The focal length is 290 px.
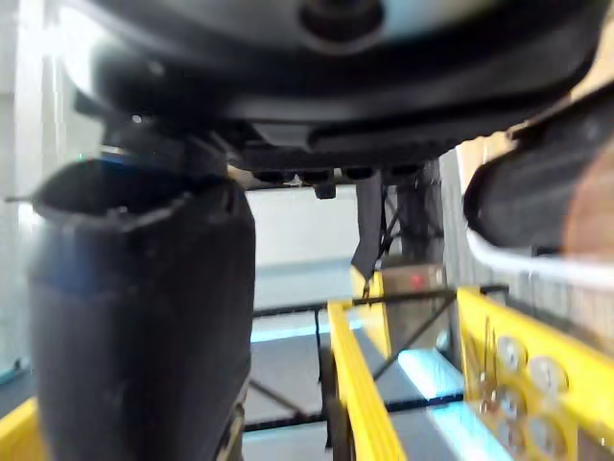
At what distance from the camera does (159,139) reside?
2.09 inches

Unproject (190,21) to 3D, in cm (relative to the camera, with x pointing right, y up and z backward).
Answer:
(-1.7, 3.0, -4.0)

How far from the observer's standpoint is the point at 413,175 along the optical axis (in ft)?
0.30

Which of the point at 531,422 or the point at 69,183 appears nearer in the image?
the point at 69,183

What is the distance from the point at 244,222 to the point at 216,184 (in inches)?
0.46

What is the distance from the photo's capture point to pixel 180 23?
0.04 m

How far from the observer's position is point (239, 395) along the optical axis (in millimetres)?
70

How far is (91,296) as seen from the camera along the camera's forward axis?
39 millimetres

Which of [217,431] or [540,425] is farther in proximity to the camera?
[540,425]

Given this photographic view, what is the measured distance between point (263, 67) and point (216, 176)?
2.5 centimetres

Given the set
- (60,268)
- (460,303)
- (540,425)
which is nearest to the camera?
(60,268)

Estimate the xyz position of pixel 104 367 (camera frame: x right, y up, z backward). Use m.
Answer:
(-0.029, -0.018, -0.040)

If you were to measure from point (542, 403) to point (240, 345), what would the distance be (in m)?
0.96

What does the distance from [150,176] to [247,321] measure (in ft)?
0.13

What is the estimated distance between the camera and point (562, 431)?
66.1 cm

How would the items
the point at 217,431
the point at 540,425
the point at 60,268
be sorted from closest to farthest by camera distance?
1. the point at 60,268
2. the point at 217,431
3. the point at 540,425

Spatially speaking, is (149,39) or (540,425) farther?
(540,425)

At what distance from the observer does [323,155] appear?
74 mm

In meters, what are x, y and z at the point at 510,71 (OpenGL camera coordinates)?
(0.034, 0.028, -0.049)

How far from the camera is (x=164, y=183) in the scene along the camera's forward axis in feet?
0.17

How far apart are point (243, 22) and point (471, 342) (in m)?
1.20

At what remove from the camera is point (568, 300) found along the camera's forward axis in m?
0.90
